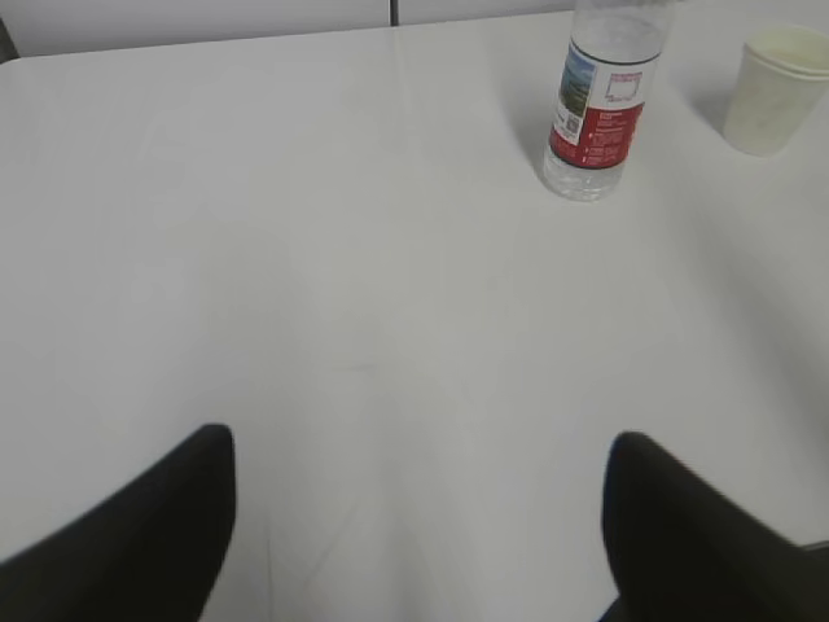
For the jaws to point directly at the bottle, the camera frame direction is up.
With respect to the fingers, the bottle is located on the right.
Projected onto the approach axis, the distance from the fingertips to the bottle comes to 14.0 inches.
